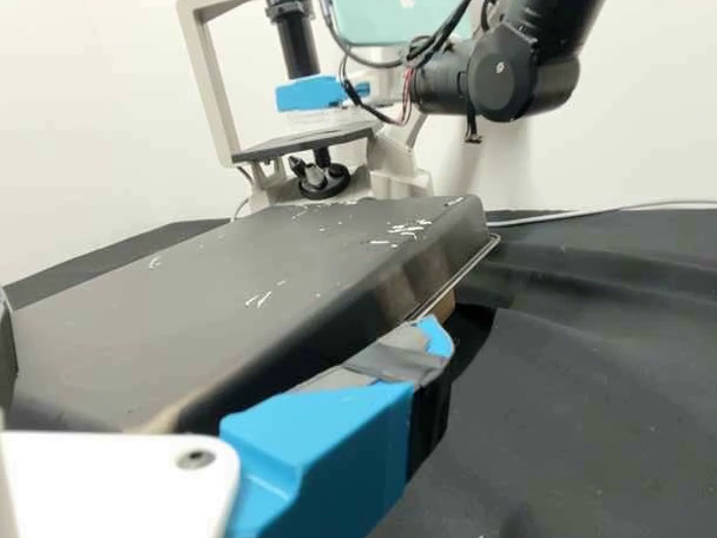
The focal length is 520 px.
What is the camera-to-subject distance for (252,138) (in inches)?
39.74

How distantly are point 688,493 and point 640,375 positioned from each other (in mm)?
102

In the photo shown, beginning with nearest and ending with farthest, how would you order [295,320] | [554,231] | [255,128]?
[295,320]
[554,231]
[255,128]

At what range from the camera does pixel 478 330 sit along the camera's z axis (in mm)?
450

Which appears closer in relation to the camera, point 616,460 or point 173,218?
point 616,460

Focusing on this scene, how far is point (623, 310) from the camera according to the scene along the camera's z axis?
43.3cm

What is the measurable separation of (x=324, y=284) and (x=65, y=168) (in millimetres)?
1075

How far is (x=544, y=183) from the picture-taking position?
73.2cm

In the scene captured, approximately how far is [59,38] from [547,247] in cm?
110.6

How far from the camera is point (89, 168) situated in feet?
3.921

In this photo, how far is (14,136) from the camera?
3.581 ft

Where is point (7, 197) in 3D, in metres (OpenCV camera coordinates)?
(-0.718, -0.146, 1.092)

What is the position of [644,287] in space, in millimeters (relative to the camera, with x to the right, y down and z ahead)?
(247, 16, 462)

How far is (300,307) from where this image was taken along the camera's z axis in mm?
289

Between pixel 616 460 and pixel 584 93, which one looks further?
pixel 584 93

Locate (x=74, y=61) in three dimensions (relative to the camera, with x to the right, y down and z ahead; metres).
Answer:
(-0.613, -0.448, 1.157)

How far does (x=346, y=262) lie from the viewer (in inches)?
13.69

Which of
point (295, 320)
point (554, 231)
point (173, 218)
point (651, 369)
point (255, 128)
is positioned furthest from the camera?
point (173, 218)

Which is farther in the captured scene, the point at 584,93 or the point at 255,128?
the point at 255,128

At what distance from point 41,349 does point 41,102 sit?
3.354 ft

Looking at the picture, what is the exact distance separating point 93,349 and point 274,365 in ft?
0.375

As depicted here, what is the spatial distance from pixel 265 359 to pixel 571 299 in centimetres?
31.9

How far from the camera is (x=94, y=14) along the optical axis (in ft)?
3.838
